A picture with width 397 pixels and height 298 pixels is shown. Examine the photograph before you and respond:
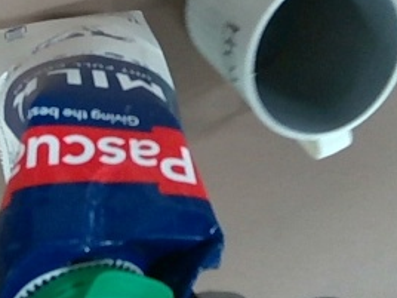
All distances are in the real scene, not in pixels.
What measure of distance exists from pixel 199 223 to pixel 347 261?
372 millimetres

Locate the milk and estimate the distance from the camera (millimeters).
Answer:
[93,202], 116 millimeters

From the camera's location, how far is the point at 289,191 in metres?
0.418

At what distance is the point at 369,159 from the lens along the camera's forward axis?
0.428 meters

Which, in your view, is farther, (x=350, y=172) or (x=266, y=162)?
(x=350, y=172)

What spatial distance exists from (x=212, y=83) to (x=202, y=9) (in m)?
0.064

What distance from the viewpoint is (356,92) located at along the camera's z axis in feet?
0.979

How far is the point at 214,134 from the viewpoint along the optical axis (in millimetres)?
376

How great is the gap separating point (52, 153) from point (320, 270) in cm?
37.0

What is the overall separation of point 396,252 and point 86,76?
0.387 meters

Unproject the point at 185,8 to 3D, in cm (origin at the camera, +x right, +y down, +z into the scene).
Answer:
(-0.7, -8.2, 32.7)

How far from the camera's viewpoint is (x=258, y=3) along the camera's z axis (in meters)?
0.252

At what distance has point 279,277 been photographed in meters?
0.453

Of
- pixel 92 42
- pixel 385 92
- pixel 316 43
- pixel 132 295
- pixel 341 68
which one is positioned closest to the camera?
pixel 132 295

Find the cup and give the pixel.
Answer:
[304,51]

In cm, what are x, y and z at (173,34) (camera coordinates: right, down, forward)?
(-1.5, -6.8, 33.4)

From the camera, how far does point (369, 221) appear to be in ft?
1.496

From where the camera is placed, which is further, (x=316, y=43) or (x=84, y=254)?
(x=316, y=43)

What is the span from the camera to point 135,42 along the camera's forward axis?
0.210m
